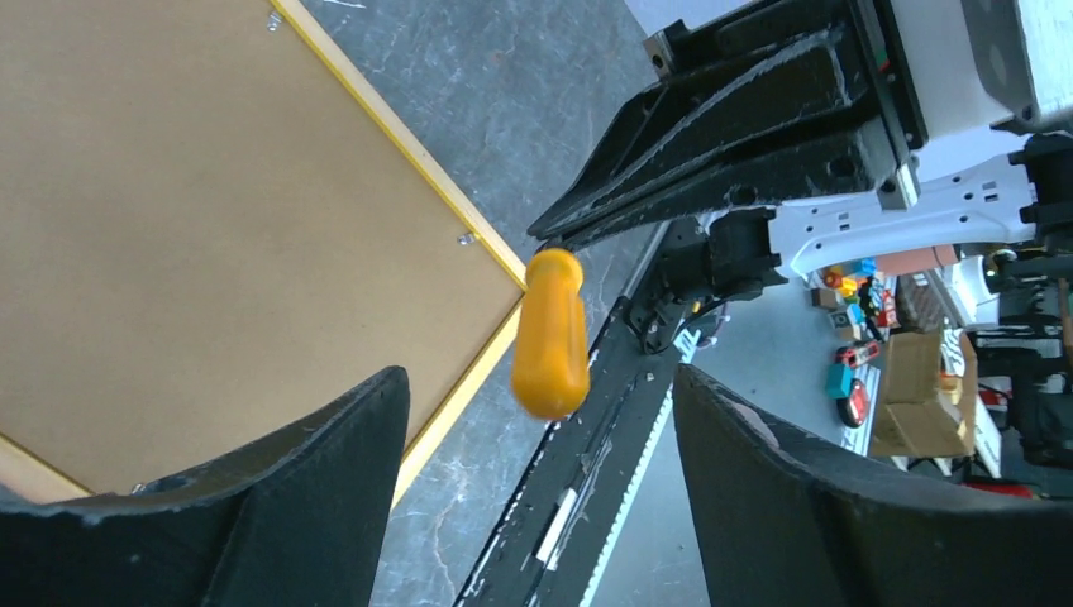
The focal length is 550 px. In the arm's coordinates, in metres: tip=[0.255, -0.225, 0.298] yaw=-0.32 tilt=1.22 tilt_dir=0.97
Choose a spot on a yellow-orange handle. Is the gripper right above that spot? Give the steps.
Yellow-orange handle: at (549, 373)
Spot straight below the gripper: (538, 373)
Gap right in the image ≈ -0.014 m (measured parallel to the ground, though from here the point appears right of the landing spot)
Gap up in the image ≈ -0.003 m
Image right, in the arm's axes = (cos(yaw), sin(yaw)) = (cos(-0.32), sin(-0.32)) = (0.949, -0.315)
Image up, in the arm's axes = (-sin(yaw), cos(yaw)) = (0.315, 0.949)
Move = gap right × image right + gap up × image up = -0.014 × (0.949, -0.315) + (-0.003) × (0.315, 0.949) = (-0.014, 0.002) m
New position = tip + move = (0.255, -0.225) + (-0.014, 0.002) = (0.241, -0.223) m
Distance to move = √((-0.014)² + 0.002²) = 0.014 m
Lined up (within 0.02 m)? 0.014 < 0.02, so yes
